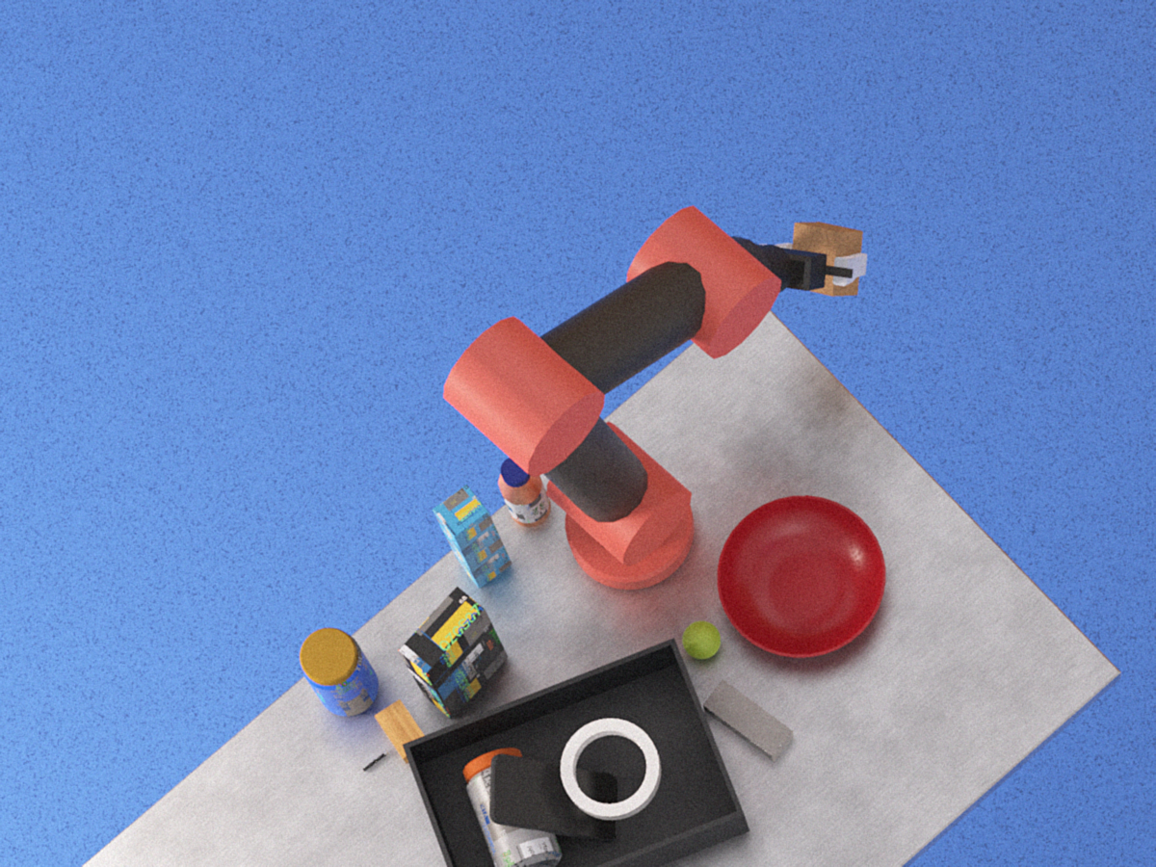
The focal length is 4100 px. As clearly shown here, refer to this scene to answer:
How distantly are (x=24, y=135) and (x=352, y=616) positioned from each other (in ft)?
2.66

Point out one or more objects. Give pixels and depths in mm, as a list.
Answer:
- jar (338, 671): 4176 mm
- block (748, 721): 4218 mm

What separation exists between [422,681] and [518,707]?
10.4 cm

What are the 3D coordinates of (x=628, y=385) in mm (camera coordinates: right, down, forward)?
(64, -60, 5189)

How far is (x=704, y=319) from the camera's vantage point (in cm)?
391.3

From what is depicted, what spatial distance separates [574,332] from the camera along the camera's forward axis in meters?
3.81

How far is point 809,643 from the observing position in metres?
4.25

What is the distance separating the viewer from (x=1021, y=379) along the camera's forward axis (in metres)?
5.13

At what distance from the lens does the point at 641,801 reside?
4.15 metres

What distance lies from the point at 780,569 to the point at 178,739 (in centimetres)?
111.1

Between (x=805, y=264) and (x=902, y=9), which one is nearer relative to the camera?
(x=805, y=264)

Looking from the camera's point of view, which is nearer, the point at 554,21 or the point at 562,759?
the point at 562,759

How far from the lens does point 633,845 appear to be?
4212 millimetres

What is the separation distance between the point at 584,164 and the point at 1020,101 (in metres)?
0.57

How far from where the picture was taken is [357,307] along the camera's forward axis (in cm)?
526.6

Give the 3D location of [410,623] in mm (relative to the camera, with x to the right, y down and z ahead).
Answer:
(-176, 201, 4320)

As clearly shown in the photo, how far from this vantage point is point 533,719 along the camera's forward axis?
4.26 metres
